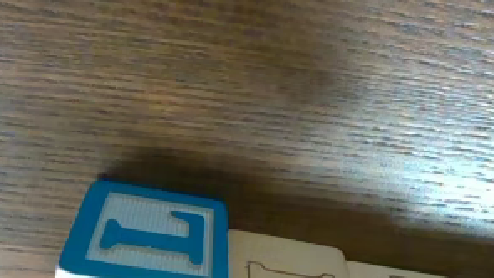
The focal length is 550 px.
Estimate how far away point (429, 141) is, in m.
0.121
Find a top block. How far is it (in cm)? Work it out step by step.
Pixel: (146, 238)
Opposite edges: (74, 225), (227, 245)
Span in pixels = √((227 - 74)² + (245 - 225)²) = 154 px
Actual span ≈ 2.9 cm
Depth = focal length · actual span / span in pixels = 550 · 2.9 / 154 = 10.4 cm
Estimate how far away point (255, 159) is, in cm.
11.9
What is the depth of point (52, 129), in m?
0.112
